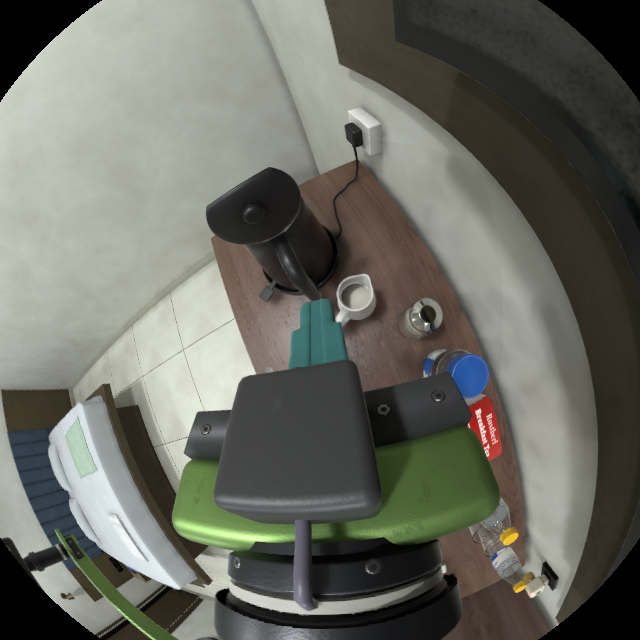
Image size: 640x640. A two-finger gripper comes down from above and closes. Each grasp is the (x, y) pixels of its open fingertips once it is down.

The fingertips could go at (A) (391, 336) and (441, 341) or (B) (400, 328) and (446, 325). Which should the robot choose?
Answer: B

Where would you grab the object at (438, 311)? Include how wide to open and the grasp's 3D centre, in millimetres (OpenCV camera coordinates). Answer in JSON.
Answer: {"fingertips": [[410, 298], [433, 336]], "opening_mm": 75, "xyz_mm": [168, -4, 358]}

